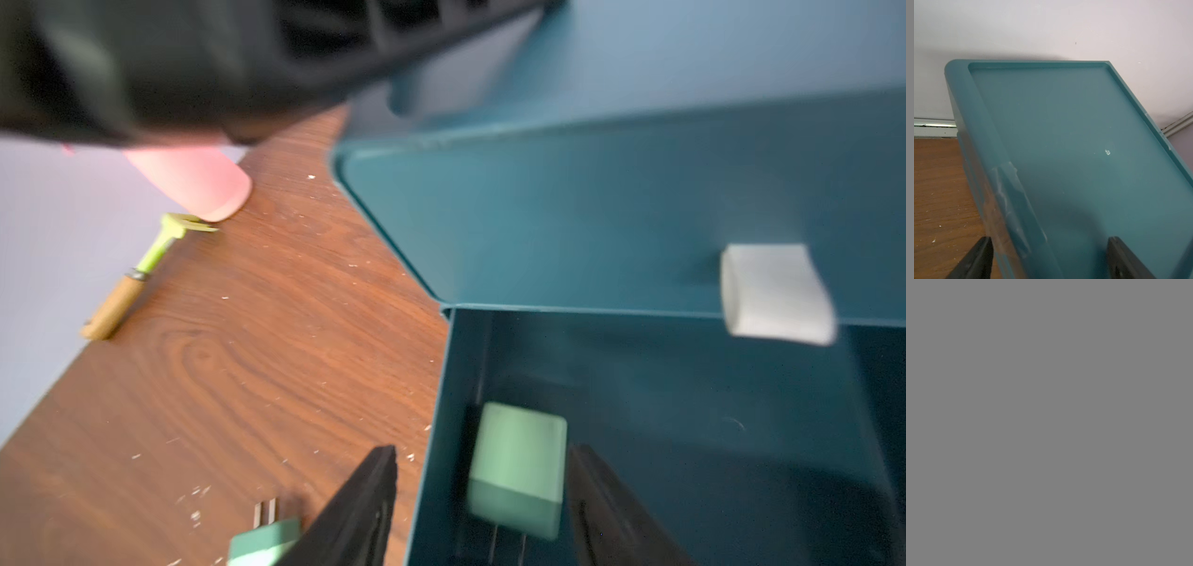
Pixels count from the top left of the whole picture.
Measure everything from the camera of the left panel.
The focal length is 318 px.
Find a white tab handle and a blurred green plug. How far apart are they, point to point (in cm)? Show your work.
White tab handle: pixel (774, 293), depth ~ 6.5 cm
Blurred green plug: pixel (516, 467), depth ~ 13.8 cm
Gap in the image plane ~ 8.3 cm
Depth gap = 13.8 - 6.5 = 7.3 cm
Distance = sqrt(gap in the image plane**2 + depth gap**2) = sqrt(8.3**2 + 7.3**2) = 11.1 cm
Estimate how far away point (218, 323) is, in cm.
36.2
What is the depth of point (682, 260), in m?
0.08
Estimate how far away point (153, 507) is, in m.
0.28
